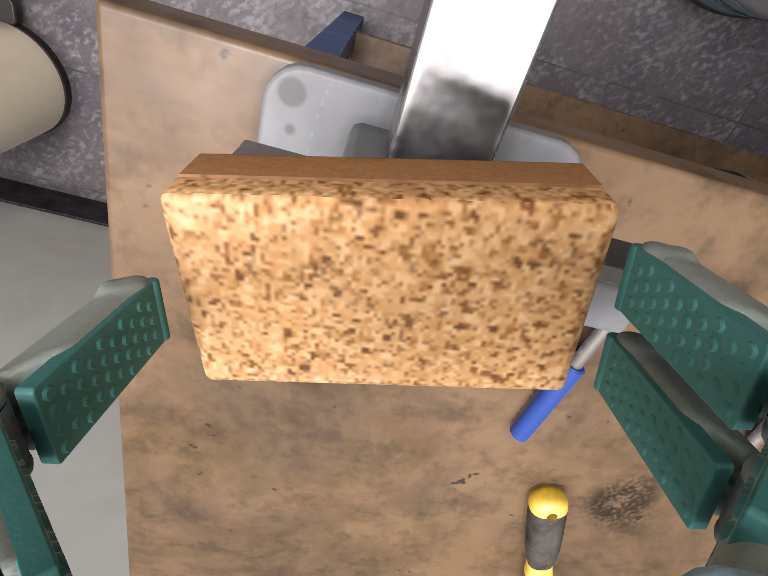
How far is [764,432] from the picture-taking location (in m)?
0.083

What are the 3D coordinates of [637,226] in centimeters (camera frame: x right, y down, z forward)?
(14.9, -3.6, 28.2)

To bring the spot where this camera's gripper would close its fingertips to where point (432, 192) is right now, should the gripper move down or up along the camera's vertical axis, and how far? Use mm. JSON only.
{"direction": "up", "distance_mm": 30}

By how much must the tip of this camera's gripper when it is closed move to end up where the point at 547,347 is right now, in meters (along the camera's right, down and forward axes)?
(0.045, 0.010, 0.005)

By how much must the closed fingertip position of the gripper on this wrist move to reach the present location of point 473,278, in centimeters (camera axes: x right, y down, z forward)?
(2.2, -0.9, -0.7)

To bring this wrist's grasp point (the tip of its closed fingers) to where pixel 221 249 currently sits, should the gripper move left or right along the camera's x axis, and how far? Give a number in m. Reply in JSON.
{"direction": "left", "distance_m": 0.041}

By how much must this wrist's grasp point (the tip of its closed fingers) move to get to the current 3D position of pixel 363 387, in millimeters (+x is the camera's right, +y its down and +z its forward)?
(-16, 69, 232)

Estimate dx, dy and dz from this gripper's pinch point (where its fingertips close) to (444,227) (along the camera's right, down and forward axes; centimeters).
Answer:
(1.4, -2.1, -1.5)

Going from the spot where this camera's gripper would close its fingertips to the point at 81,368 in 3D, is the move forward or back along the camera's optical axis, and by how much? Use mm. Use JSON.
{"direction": "back", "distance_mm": 35}

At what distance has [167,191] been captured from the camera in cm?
11.3

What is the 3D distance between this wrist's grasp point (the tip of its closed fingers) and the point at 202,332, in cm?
5.3

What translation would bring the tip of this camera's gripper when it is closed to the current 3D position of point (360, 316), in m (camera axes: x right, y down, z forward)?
(-0.007, 0.001, 0.000)

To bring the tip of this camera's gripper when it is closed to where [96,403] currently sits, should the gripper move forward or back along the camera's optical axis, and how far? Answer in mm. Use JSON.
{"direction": "back", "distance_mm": 28}

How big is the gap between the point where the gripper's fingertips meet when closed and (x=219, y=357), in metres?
0.052

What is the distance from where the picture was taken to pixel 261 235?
0.117 metres

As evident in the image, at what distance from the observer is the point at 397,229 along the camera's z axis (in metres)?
0.115

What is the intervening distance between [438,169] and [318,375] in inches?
2.71

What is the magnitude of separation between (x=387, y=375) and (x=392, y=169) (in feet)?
0.196

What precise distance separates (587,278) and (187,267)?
10.2 centimetres

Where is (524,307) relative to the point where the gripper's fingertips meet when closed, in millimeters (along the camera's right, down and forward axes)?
(37, -2, -3)
